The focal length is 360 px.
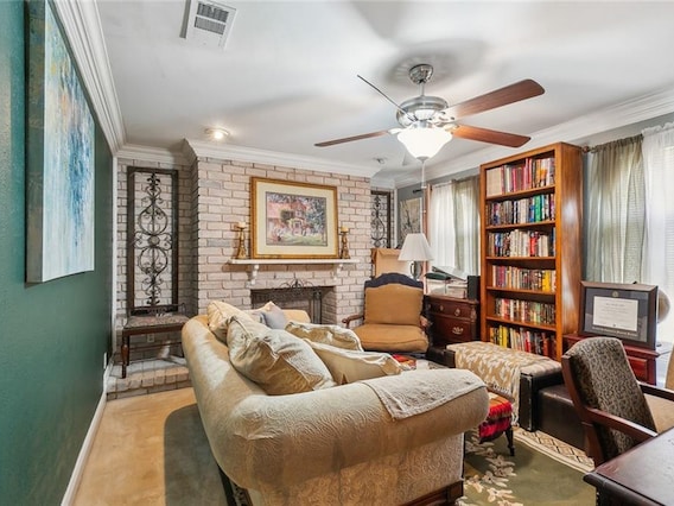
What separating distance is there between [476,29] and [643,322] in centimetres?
234

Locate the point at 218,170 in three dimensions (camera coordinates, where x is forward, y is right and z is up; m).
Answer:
(3.92, -1.28, 0.89)

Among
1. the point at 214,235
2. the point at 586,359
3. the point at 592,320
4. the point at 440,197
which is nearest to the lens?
the point at 586,359

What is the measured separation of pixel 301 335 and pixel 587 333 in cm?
239

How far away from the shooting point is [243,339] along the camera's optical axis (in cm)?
173

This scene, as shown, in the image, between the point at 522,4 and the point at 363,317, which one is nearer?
the point at 522,4

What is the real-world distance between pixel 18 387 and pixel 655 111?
4.09 m

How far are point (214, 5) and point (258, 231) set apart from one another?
8.31ft

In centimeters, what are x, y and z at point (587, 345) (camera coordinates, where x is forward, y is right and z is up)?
(162, 114, -42)

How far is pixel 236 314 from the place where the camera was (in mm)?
2401

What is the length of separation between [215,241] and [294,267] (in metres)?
0.98

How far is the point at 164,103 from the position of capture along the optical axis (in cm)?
286

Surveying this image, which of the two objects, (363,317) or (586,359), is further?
(363,317)

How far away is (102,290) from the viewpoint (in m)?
3.00

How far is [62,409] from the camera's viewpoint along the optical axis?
5.52ft

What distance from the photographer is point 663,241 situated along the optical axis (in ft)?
8.75

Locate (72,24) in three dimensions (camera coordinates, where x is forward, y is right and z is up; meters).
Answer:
(1.65, -1.20, 1.04)

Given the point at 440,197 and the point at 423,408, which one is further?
the point at 440,197

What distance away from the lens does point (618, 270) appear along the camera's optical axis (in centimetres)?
293

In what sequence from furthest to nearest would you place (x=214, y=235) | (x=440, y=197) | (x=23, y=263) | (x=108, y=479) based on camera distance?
(x=440, y=197) > (x=214, y=235) > (x=108, y=479) > (x=23, y=263)

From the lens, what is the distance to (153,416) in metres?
2.85

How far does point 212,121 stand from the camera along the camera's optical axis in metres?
3.21

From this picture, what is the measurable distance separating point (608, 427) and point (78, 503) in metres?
2.49
